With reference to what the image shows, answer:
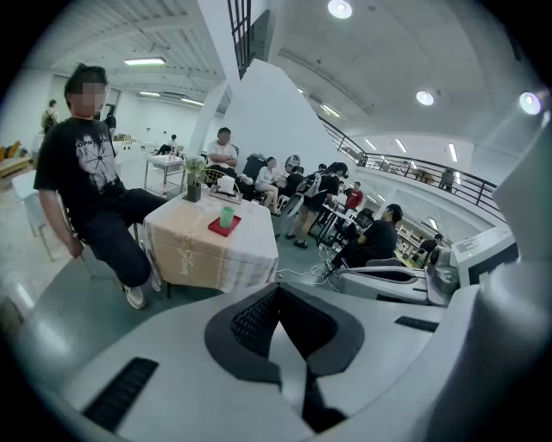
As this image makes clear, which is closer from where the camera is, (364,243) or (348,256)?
(364,243)

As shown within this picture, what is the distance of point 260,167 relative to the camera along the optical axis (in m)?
2.88

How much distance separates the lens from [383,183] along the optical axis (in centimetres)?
413.6

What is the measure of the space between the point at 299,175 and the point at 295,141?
112.2cm

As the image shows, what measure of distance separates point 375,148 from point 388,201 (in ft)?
7.92

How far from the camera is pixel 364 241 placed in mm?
1236

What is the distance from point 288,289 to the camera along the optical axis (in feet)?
0.30

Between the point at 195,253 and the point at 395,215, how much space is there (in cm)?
179.8

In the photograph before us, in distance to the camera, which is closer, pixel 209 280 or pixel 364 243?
pixel 209 280

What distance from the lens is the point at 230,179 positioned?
871 mm

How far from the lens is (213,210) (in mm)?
707

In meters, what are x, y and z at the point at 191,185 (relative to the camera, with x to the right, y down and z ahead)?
(-0.477, -0.194, 0.642)

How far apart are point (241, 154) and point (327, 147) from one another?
2.61 m

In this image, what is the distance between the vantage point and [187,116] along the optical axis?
10.625 feet

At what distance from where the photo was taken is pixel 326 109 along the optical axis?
3887 mm

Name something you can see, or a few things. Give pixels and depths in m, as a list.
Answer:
- cup (227, 216): 0.575 m

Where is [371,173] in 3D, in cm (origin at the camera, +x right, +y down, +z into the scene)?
(393.5, -194.6, 456.6)

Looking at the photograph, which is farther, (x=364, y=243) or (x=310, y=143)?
(x=310, y=143)
